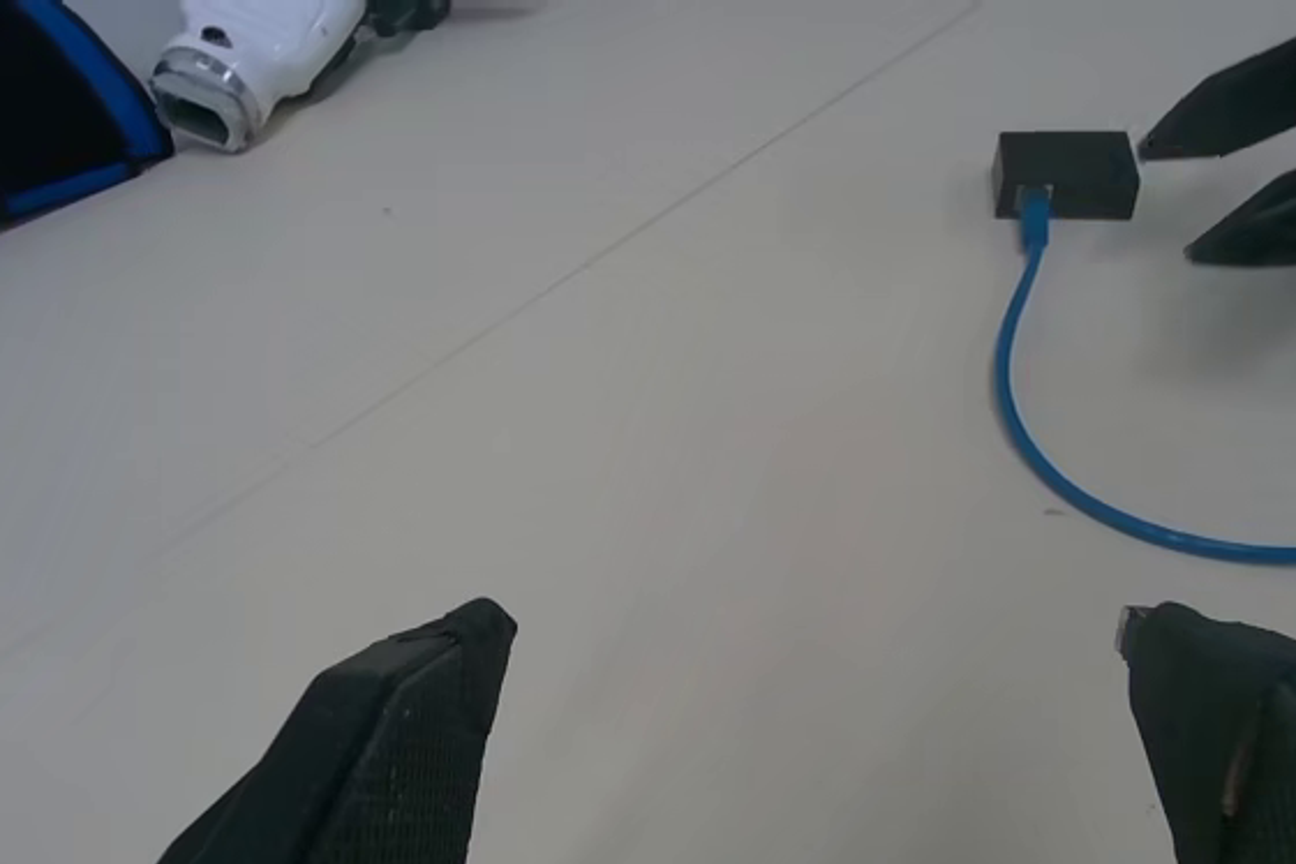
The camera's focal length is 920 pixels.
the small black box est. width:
5.2 cm
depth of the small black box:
33.5 cm
